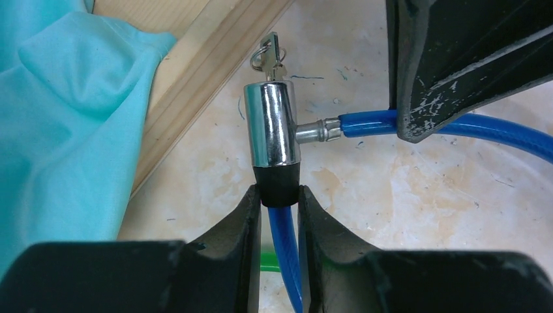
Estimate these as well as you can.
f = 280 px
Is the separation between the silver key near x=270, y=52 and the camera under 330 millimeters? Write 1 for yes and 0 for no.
1

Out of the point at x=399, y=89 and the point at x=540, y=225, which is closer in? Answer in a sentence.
The point at x=399, y=89 is closer to the camera.

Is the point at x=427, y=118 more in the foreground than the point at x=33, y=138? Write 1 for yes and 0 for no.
1

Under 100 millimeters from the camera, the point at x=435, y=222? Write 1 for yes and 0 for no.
0

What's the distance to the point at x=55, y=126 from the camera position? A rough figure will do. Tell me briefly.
Depth: 212 millimeters.

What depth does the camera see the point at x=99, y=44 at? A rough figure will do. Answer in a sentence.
The depth is 193 millimeters.

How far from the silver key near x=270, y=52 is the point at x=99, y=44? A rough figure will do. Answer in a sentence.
It comes to 136 millimeters.

